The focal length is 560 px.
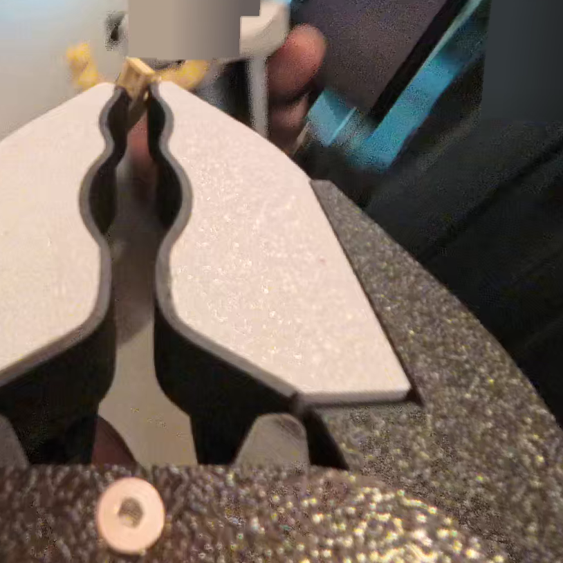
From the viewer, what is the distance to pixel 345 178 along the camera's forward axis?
0.384 m

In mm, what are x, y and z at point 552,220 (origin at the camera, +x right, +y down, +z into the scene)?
(105, -31, 262)

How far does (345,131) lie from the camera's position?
0.848m

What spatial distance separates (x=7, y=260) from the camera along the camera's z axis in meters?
0.074

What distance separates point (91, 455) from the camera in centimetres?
19.2

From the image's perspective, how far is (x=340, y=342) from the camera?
7.6cm

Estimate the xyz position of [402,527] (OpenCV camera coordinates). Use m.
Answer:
(0.009, 0.020, 0.060)

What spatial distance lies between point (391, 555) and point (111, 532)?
0.024 m

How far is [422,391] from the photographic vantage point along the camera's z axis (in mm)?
75

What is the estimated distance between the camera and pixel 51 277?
0.074 meters

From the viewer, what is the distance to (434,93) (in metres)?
1.506

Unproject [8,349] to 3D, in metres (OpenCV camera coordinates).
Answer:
(-0.033, 0.008, 0.065)

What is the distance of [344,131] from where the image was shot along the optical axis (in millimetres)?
841
